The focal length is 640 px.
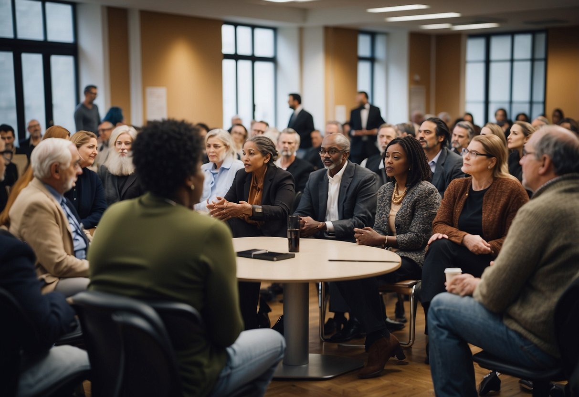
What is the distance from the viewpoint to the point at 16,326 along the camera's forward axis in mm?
2221

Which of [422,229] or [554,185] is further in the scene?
[422,229]

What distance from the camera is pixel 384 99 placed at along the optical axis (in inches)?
664

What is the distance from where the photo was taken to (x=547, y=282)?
2.47 m

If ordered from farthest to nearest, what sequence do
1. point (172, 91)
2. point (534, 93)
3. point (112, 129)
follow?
point (534, 93), point (172, 91), point (112, 129)

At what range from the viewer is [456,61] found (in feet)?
57.7

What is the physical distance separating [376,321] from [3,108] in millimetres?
8573

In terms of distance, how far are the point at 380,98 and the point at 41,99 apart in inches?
355

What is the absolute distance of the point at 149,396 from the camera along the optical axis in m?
2.10

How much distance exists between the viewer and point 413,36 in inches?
659

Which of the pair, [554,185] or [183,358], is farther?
[554,185]

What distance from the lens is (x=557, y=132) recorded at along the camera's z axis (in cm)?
262

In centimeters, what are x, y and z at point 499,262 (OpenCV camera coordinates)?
(83, 25, 252)

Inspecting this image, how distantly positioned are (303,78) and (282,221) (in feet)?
34.3

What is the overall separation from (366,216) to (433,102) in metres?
14.1

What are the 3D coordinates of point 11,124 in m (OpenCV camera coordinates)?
(-4.50, -1.19, 10.37)

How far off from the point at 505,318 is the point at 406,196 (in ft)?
5.63

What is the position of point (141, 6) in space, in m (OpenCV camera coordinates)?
(-2.54, -3.29, 10.96)

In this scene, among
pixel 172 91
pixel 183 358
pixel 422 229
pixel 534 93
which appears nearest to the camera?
pixel 183 358

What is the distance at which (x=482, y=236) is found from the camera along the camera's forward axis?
3768 millimetres

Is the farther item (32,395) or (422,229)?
(422,229)

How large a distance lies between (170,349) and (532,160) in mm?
1668

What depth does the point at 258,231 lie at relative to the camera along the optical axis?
15.3 ft
